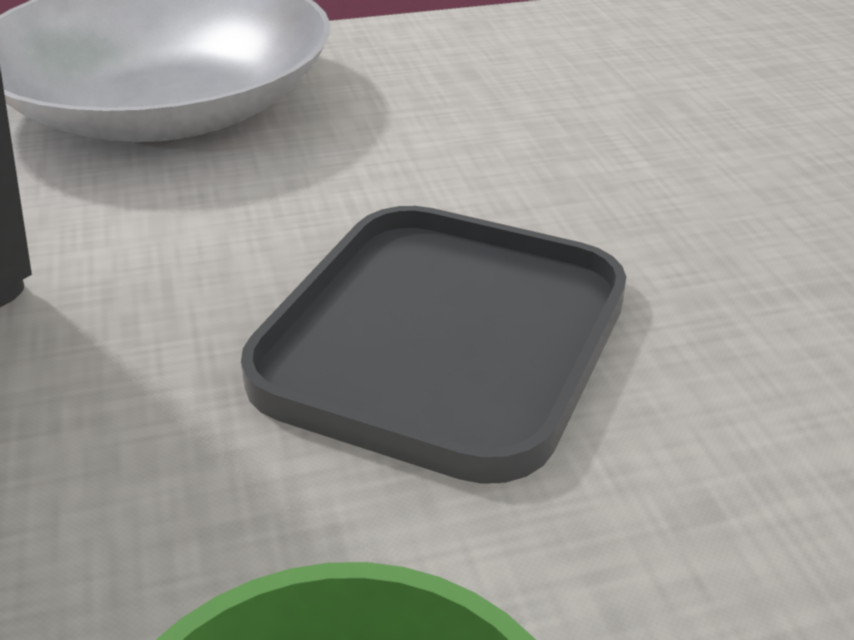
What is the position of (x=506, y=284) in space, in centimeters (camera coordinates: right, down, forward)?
(3.0, -1.3, 37.6)

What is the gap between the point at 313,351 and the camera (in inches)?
13.53

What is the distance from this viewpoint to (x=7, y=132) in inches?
12.79

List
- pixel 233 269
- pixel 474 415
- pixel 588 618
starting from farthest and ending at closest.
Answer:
pixel 233 269 → pixel 474 415 → pixel 588 618

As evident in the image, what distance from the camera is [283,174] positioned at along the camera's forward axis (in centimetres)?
44.8

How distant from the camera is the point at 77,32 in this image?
0.530 metres

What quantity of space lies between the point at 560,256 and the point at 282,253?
0.362 ft

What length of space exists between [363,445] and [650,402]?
0.315 feet

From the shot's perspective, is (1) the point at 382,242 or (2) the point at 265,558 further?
(1) the point at 382,242

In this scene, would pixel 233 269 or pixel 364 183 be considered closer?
pixel 233 269

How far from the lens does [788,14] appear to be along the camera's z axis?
0.607m

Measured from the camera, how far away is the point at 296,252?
39.8 centimetres

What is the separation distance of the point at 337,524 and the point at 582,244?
156mm

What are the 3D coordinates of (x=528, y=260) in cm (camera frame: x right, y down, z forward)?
(4.0, -2.3, 38.9)

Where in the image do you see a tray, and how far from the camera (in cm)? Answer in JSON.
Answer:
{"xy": [439, 342], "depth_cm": 34.8}

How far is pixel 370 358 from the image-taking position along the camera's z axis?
34.1 centimetres

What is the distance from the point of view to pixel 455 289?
37.3 cm

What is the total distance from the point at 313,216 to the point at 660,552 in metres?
0.212
